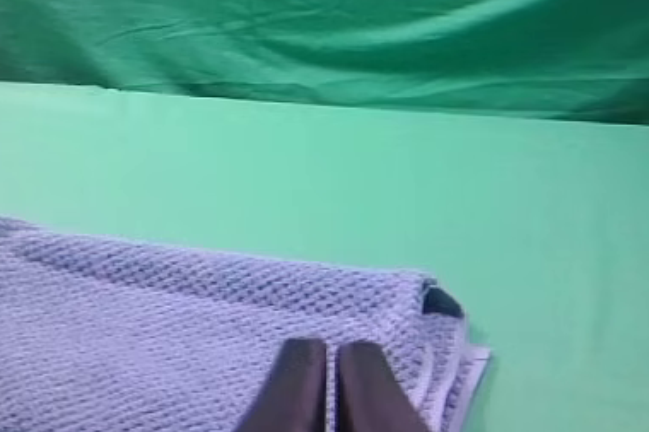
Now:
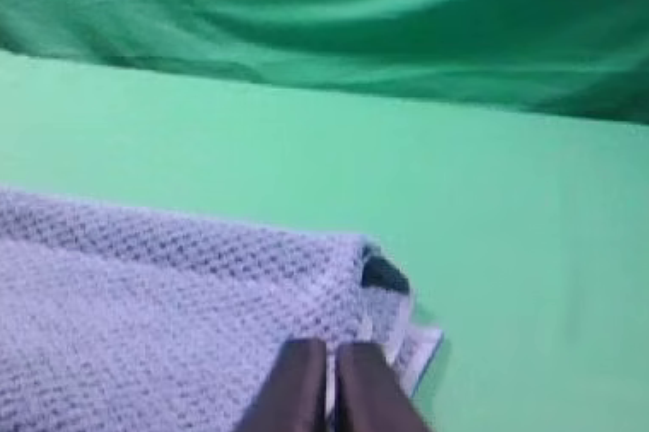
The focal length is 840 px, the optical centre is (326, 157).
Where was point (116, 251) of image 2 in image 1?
[224, 294]
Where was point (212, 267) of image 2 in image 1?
[301, 305]
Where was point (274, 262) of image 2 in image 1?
[351, 299]
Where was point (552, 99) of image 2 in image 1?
[584, 105]
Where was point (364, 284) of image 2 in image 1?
[425, 313]
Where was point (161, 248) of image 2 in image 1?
[259, 290]
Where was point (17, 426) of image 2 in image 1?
out of view
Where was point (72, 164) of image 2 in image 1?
[171, 202]
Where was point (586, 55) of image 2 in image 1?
[615, 63]
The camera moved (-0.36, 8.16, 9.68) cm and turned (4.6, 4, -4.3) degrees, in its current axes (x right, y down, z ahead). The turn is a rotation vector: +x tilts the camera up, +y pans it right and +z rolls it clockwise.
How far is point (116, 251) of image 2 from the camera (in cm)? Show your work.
In image 1: (224, 294)
Lens distortion: small
With the camera's turn undone = (224, 294) rotated by (-4.6, -4, 4.3) degrees = (149, 356)
Disparity in y = 356 − 251 = 105 px
Pixels from centre = 356 − 157 = 199 px
Depth = (focal length × move down − pixels from centre × move ahead) ÷ disparity = (840 × 8.16 − 199 × 9.68) ÷ 105 = (6854.4 − 1926.32) ÷ 105 = 4928.08 ÷ 105 = 46.9 cm
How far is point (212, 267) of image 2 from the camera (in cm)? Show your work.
In image 1: (301, 305)
Lens distortion: small
With the camera's turn undone = (301, 305) rotated by (-4.6, -4, 4.3) degrees = (227, 372)
Disparity in y = 372 − 267 = 105 px
Pixels from centre = 372 − 157 = 215 px
Depth = (focal length × move down − pixels from centre × move ahead) ÷ disparity = (840 × 8.16 − 215 × 9.68) ÷ 105 = (6854.4 − 2081.2) ÷ 105 = 4773.2 ÷ 105 = 45.5 cm
